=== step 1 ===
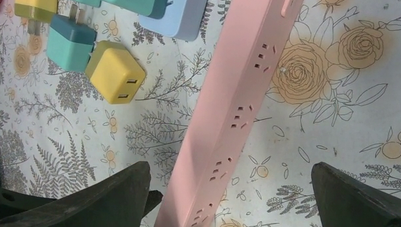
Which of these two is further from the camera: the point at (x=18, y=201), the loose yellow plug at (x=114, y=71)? loose yellow plug at (x=114, y=71)
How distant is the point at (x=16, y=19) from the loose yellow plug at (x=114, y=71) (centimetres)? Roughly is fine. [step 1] 23
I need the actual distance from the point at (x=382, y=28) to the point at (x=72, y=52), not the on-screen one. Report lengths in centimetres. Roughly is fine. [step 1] 27
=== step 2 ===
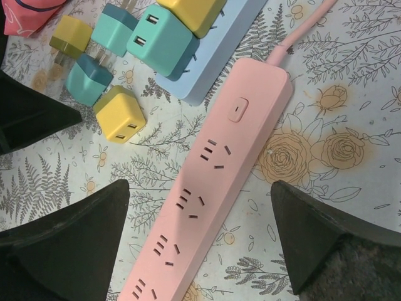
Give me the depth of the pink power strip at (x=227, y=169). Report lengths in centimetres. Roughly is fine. 19
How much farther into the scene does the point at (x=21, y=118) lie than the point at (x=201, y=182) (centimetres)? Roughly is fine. 4
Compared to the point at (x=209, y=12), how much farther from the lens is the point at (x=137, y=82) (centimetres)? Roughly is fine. 8
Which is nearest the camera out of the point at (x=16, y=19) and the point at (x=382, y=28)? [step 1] point at (x=382, y=28)
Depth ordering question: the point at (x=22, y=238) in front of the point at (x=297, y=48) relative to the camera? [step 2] Yes
